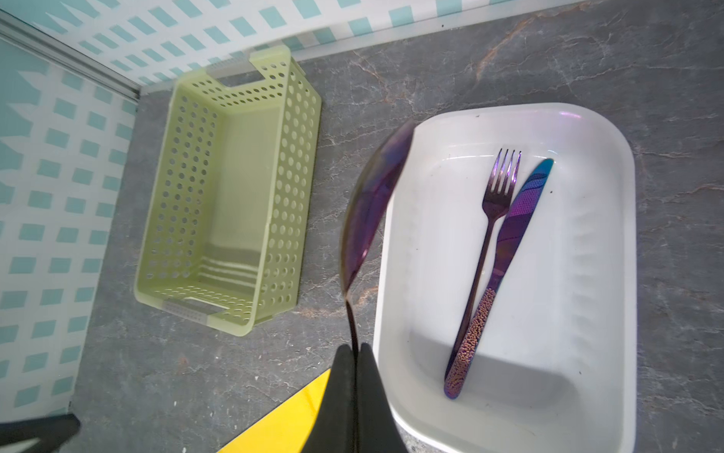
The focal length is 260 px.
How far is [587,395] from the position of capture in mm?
196

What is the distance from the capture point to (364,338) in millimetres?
293

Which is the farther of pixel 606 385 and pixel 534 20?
pixel 534 20

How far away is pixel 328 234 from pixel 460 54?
24.9cm

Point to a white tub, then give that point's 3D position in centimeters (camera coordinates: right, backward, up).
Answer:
(552, 294), at (16.6, -23.1, -5.5)

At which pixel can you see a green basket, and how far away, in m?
(301, 155), 0.310 m

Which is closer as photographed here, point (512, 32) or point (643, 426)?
point (643, 426)

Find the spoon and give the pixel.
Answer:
(373, 210)

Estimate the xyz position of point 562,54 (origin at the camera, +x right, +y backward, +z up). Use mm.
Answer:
(196, -251, 158)

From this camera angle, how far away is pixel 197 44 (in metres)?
0.44

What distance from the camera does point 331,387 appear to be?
75mm

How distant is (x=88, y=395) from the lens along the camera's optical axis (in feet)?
1.59

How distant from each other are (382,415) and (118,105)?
845mm

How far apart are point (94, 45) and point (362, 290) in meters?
0.68

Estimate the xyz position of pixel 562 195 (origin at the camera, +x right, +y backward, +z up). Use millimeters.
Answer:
(181, -237, 27)

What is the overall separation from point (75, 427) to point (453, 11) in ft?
1.72

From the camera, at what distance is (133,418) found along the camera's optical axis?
42.8cm

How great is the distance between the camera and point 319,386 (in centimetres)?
30.5

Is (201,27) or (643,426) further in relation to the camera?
(201,27)

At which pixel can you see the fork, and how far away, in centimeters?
(497, 201), 25.2 centimeters

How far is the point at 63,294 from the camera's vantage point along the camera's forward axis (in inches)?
21.18
